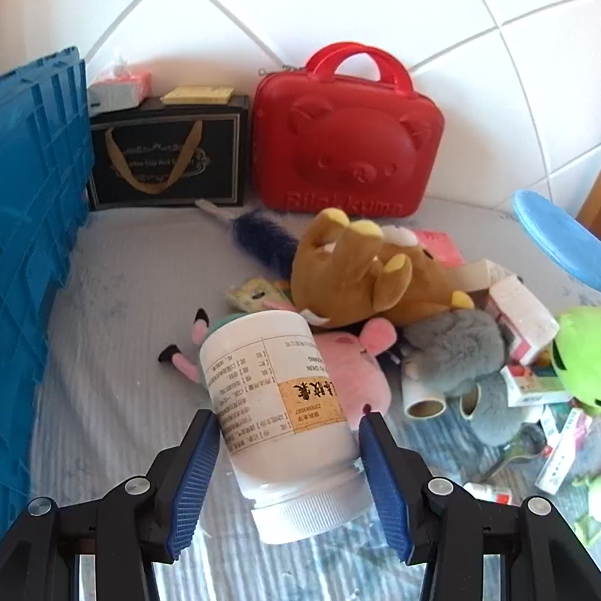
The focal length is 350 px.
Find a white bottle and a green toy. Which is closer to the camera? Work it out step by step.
White bottle: pixel (286, 430), depth ≈ 10.4 cm
Green toy: pixel (586, 372), depth ≈ 26.6 cm
Compare the depths: 10.4 < 26.6
Closer to the camera: white bottle
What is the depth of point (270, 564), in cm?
24.4
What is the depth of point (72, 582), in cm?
5.2
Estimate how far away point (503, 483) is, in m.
0.301
